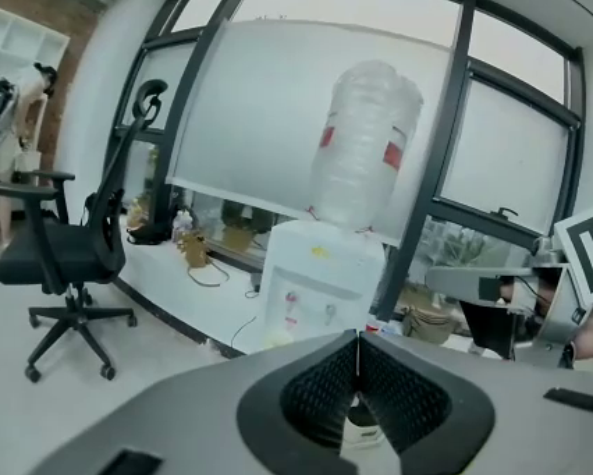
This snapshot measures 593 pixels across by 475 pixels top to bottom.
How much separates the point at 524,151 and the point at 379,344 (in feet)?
4.674

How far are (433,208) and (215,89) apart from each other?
158.3cm

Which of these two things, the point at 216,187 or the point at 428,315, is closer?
the point at 428,315

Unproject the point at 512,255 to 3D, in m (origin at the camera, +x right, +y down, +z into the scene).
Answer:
(1.226, 0.116, 0.803)

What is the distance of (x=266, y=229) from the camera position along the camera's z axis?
4.451ft

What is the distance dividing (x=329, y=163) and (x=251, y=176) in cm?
84.9

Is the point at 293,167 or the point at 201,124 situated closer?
the point at 293,167

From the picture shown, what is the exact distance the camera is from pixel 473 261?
894 millimetres

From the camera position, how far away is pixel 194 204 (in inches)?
60.21

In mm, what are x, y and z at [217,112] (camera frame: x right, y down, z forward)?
(-558, -816, 1304)

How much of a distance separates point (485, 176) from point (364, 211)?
0.878 m

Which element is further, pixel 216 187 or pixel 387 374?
pixel 216 187

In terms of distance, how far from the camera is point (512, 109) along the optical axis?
654 mm

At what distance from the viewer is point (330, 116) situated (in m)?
0.529

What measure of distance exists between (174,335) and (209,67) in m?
1.762

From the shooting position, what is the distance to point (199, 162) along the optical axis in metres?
1.404

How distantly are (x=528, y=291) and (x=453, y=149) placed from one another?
1.061 m

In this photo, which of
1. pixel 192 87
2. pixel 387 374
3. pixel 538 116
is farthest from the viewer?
pixel 192 87

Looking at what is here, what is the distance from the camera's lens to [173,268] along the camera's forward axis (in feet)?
3.757

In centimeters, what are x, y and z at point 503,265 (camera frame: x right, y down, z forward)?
(117.0, 17.5, 83.4)

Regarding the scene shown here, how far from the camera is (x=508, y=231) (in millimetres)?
757

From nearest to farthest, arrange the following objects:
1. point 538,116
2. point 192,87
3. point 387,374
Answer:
point 387,374
point 538,116
point 192,87

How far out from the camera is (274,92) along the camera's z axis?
1.146 metres
